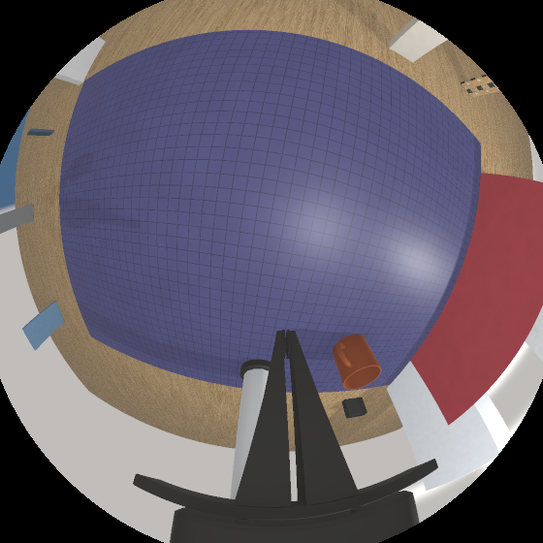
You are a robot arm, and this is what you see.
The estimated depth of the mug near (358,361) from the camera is 28 centimetres.
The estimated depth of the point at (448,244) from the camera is 27 centimetres.
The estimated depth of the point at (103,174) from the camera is 21 centimetres.
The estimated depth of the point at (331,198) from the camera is 25 centimetres.
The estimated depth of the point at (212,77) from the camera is 16 centimetres.
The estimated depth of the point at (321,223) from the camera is 26 centimetres.
